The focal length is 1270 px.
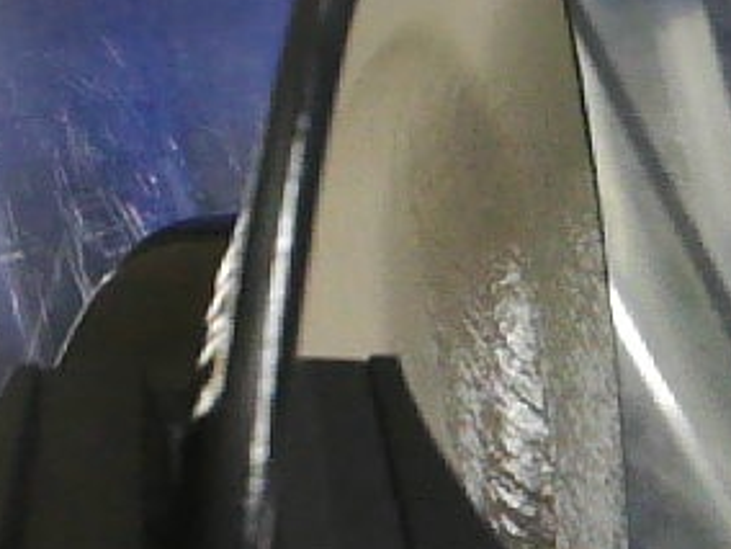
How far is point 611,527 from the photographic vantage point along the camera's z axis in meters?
0.258

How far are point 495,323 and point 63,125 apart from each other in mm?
121

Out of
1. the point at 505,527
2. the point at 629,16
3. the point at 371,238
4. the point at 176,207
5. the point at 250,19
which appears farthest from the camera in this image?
the point at 629,16

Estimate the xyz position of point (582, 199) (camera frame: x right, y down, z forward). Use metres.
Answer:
(0.042, -0.015, 0.252)

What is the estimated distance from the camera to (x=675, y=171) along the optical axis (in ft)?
1.661

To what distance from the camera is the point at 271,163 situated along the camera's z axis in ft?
0.338

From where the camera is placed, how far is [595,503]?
25.3 cm

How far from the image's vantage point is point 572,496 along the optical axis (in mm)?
247

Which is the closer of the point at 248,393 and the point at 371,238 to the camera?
the point at 248,393

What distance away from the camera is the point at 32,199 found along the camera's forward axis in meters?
0.277

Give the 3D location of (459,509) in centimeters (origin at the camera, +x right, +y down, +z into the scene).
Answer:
(0.6, 1.6, 9.4)

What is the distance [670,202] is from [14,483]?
0.431 meters

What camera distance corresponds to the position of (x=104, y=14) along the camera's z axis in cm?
31.3

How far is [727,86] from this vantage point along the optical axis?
57.0cm

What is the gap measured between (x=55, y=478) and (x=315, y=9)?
46 millimetres

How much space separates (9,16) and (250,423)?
0.226 metres

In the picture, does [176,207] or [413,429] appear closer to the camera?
[413,429]

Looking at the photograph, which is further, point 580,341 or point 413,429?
point 580,341

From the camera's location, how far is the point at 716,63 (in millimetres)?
573

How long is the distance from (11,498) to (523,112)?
0.155 m

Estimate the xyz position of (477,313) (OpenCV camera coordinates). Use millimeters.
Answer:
(19, 6, 222)

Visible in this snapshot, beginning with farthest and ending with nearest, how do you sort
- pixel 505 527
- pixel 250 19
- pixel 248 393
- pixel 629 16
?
pixel 629 16, pixel 250 19, pixel 505 527, pixel 248 393
